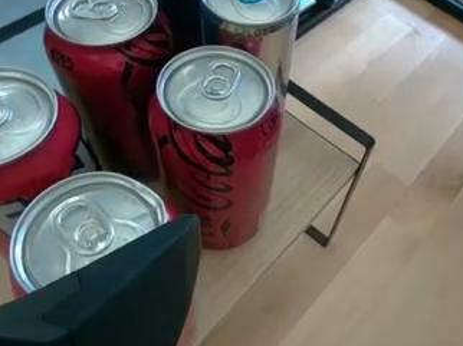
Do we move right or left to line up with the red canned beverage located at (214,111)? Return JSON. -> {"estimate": "left"}
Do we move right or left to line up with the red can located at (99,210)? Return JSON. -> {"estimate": "left"}
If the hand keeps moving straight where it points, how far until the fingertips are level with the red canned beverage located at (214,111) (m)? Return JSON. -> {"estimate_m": 0.108}
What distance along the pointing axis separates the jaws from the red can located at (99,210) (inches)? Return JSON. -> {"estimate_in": 2.4}
